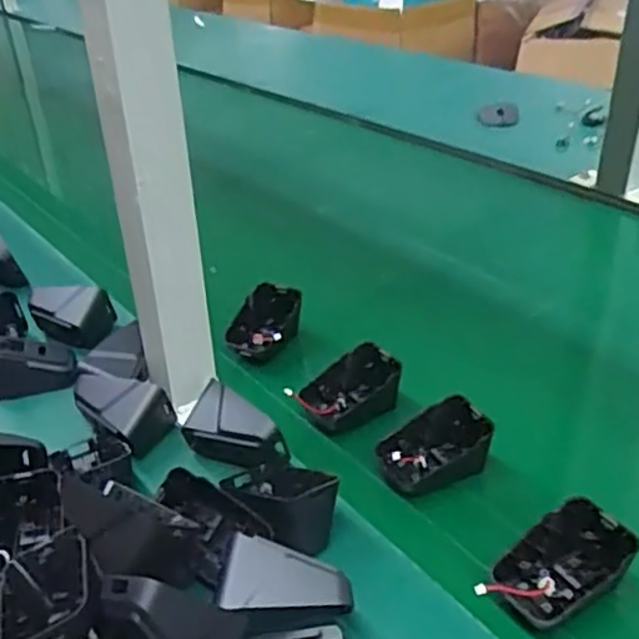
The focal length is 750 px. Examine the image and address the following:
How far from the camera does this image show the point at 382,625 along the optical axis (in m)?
0.40

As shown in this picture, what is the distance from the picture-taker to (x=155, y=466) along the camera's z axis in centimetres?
50.4

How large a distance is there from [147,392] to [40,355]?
0.386ft

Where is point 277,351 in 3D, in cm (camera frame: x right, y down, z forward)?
(-3.5, 2.7, 62.8)

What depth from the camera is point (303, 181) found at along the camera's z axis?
944 mm

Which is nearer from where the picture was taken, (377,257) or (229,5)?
(377,257)

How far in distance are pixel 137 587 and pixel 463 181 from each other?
734 mm

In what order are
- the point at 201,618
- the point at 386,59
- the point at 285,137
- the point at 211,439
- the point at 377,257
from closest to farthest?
the point at 201,618, the point at 211,439, the point at 377,257, the point at 285,137, the point at 386,59

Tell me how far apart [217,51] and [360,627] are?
3.904ft

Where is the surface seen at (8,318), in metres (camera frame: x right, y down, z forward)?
(-0.268, -0.001, 0.627)

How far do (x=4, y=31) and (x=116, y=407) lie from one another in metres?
1.51

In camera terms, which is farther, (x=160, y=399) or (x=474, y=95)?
(x=474, y=95)

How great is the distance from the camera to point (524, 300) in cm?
70.4

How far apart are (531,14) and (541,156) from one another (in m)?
1.39

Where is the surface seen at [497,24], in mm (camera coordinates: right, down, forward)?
(499, -832, 2157)

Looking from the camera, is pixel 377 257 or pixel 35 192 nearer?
pixel 377 257

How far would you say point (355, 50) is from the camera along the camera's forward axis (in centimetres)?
138.9

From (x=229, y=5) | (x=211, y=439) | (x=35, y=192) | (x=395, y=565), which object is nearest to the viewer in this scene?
(x=395, y=565)

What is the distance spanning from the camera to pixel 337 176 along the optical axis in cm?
94.8

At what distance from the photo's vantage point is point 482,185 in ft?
3.12

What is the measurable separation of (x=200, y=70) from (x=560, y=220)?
0.73 meters

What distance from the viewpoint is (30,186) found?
241.5 centimetres

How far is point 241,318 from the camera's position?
63.6 cm
